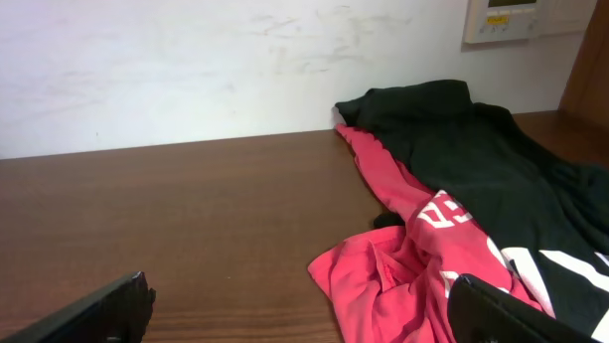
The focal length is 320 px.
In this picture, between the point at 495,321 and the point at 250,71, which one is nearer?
the point at 495,321

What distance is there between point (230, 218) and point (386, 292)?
216 millimetres

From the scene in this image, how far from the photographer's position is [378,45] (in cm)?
55.8

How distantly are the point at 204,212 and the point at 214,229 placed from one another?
0.138 feet

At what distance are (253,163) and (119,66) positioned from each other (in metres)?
0.287

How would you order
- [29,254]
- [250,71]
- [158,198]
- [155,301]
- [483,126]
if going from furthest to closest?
[250,71] → [483,126] → [158,198] → [29,254] → [155,301]

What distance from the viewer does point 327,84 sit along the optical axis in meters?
0.585

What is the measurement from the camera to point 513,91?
0.622 m

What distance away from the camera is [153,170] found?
1.736 ft

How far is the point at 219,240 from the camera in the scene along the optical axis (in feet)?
1.214

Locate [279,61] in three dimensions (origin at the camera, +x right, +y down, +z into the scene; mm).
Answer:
(-43, -192, 559)

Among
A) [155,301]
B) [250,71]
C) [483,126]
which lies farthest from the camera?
[250,71]

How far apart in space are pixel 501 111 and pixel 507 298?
0.580 m

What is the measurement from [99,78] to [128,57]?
67 mm

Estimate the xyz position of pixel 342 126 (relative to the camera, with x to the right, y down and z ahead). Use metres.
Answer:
(0.070, -0.084, 0.604)

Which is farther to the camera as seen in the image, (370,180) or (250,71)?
(250,71)

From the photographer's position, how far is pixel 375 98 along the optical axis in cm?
55.1

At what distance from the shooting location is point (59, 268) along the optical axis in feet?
1.134

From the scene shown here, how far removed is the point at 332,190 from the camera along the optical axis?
44.6 centimetres

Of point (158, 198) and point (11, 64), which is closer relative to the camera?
point (158, 198)

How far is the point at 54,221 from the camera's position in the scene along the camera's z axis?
0.421 m

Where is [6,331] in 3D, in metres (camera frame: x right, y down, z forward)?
(-0.266, 0.143, 0.282)

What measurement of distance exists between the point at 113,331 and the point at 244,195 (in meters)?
0.372
